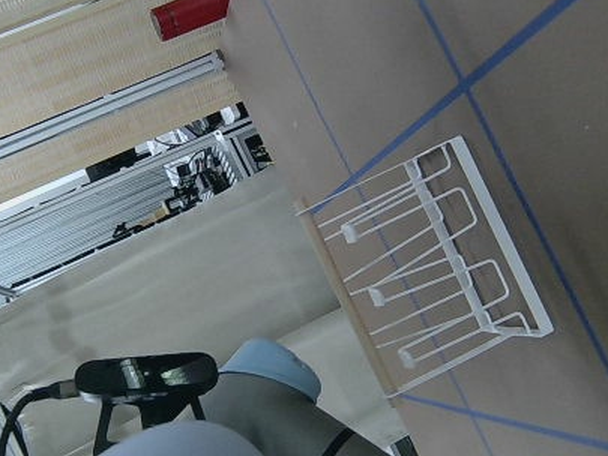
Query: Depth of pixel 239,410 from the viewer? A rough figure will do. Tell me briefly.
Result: Maybe 0.59 m.
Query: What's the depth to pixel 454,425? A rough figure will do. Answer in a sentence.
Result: The depth is 1.14 m.
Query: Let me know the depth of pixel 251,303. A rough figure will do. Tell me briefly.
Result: Estimated at 1.88 m.
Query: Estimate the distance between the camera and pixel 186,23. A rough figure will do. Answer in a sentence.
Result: Pixel 186,23 sits about 1.32 m away.
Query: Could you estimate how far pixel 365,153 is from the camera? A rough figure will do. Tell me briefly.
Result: Maybe 0.99 m.
